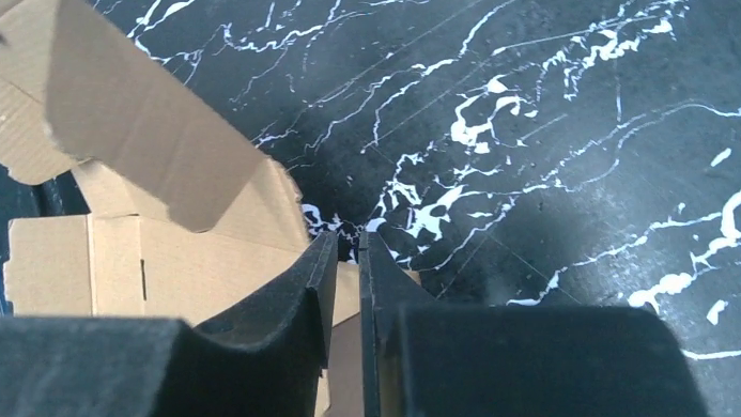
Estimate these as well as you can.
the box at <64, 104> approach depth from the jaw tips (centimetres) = 1.6
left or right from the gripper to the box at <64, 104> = left
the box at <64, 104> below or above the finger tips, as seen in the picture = above
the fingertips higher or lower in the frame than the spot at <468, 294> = higher
